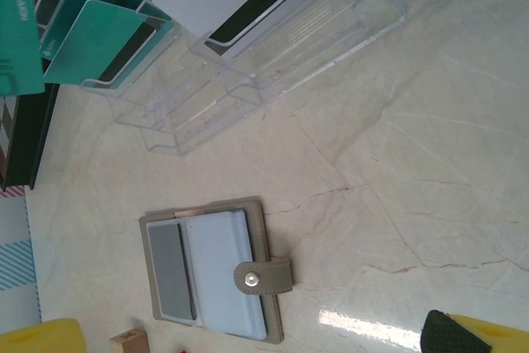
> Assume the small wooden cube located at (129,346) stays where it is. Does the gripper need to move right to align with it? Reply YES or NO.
NO
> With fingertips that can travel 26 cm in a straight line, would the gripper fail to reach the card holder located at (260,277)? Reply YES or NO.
NO
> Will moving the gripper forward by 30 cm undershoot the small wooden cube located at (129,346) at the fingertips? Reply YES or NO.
NO
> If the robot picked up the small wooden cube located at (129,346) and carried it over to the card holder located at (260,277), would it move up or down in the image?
up
